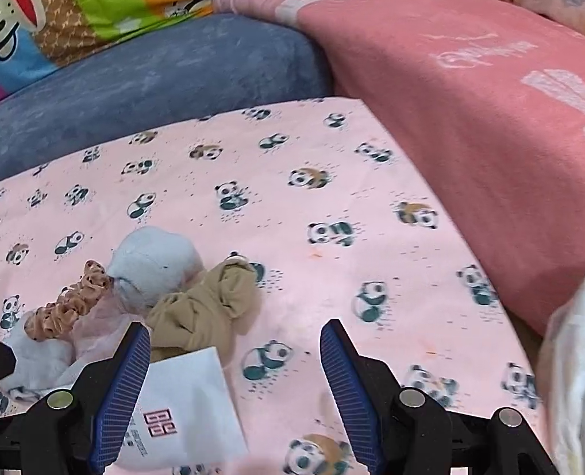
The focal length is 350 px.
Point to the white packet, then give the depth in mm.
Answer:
(193,418), 169 mm

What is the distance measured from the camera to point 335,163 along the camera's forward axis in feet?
1.089

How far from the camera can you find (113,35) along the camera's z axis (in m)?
0.710

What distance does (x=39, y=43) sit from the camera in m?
0.589

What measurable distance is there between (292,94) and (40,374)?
2.084 feet

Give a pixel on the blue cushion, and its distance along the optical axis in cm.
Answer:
(147,91), 52.7 cm

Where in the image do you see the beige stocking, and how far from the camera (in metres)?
(201,315), 0.188 metres

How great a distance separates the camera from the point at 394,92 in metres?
0.487

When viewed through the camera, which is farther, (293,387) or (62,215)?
(62,215)

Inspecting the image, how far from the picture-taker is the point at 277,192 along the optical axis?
0.311 meters

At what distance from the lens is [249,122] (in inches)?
15.51

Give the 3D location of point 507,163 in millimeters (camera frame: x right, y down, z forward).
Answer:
(255, -85, 356)

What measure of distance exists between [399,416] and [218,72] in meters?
0.618

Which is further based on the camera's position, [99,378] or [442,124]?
[442,124]

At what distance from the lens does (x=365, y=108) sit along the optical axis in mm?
406

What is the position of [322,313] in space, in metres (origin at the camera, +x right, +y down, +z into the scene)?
(0.020, 0.050, 0.232)

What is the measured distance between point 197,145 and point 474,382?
1.116 feet

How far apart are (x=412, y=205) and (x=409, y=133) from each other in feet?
0.852

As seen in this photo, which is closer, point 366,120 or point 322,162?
point 322,162

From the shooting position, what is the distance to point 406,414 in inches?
2.92
